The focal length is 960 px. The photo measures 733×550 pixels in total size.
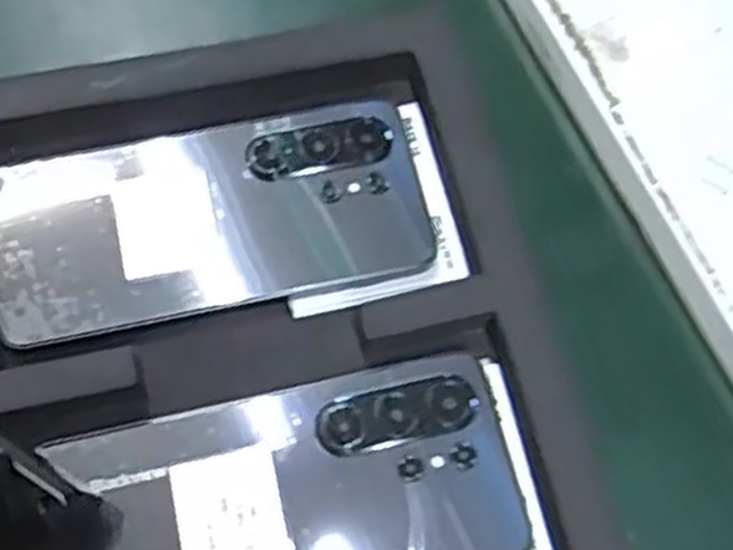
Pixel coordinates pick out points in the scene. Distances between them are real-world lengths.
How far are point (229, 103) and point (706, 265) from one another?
20.2 centimetres

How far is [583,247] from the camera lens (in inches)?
15.73

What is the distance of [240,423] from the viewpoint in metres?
0.350

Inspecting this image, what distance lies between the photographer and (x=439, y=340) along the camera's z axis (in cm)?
37.2

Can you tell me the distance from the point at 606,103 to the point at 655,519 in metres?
0.169

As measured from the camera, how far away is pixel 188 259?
0.369 m

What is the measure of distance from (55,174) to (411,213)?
0.469 ft

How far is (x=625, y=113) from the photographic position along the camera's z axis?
407 mm

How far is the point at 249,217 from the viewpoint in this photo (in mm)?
379

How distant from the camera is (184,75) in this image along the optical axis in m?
0.385

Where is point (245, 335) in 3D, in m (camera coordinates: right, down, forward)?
(-0.047, 0.023, 0.372)

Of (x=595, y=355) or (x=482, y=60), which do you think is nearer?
(x=595, y=355)

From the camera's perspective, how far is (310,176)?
385 millimetres

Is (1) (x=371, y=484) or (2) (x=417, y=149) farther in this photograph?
(2) (x=417, y=149)

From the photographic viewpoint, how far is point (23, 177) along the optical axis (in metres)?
0.377

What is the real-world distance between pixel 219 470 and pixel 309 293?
0.076 metres

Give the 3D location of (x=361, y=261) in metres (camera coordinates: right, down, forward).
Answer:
(-0.002, -0.005, 0.375)

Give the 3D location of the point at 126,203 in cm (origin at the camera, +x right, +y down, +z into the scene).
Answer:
(-9.5, -2.8, 37.5)

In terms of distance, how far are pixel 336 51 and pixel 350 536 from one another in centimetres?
19.3

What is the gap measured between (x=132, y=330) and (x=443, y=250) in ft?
0.410

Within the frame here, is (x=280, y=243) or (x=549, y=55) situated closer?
(x=280, y=243)
